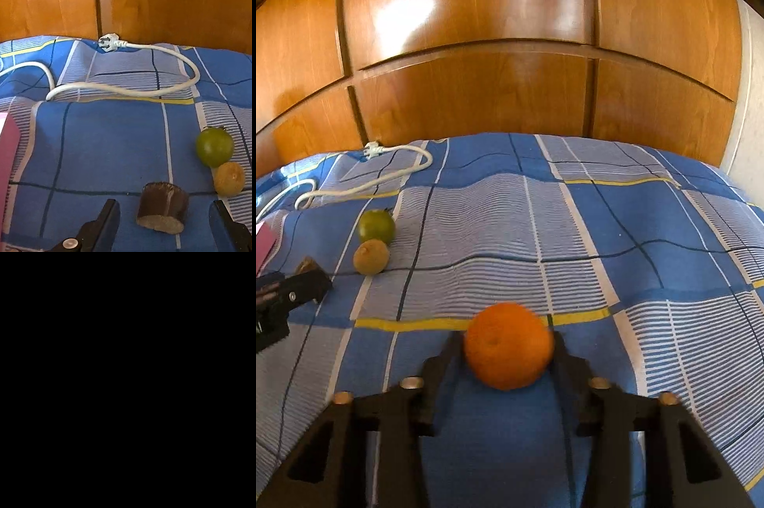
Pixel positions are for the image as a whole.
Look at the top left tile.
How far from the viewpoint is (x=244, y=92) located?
8.90 inches

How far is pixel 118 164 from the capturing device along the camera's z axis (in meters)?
0.16

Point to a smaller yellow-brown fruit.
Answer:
[229,178]

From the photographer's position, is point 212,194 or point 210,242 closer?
point 210,242

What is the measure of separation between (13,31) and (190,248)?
0.42 metres

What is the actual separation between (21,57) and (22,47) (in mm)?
18

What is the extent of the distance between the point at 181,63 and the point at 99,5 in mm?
170

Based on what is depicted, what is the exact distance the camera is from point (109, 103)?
20.5cm

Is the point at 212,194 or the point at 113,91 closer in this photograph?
the point at 212,194

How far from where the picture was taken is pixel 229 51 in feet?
1.00

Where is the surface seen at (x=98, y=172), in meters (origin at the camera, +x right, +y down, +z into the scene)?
(-0.022, 0.036, 0.157)

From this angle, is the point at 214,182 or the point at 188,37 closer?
the point at 214,182

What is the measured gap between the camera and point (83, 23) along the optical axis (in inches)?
12.48

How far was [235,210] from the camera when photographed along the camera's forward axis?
12.7 centimetres

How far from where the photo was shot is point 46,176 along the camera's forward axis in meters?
0.16

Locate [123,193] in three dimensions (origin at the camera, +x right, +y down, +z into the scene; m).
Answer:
(-0.003, 0.048, 0.143)

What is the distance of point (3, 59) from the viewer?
1.058 feet

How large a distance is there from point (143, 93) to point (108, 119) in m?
0.04
